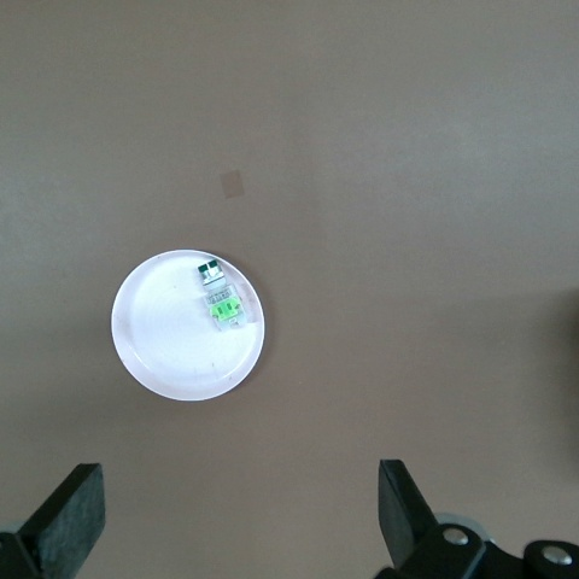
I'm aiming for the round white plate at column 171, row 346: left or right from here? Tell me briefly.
Left.

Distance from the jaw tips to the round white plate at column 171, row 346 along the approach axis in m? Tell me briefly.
0.414 meters forward.

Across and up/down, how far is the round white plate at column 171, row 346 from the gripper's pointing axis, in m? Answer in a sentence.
Shift 0.117 meters left and 0.038 meters down.

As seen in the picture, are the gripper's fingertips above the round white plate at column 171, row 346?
No.

